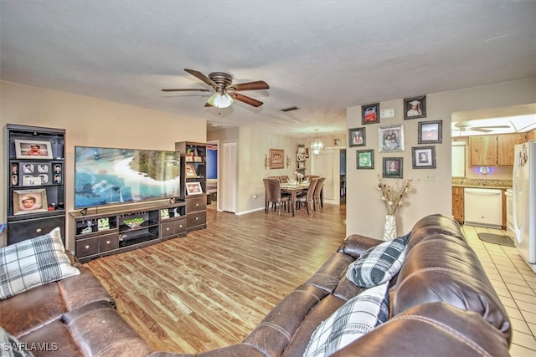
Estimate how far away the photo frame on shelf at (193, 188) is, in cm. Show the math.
Endpoints: (186, 188), (202, 188)
Real size ≈ 33.8 cm
Apparent size = 202 - 186 = 16 px
Focal length ≈ 230 px
Depth = focal length × real size / apparent size = 230 × 33.8 / 16 = 485.9 cm
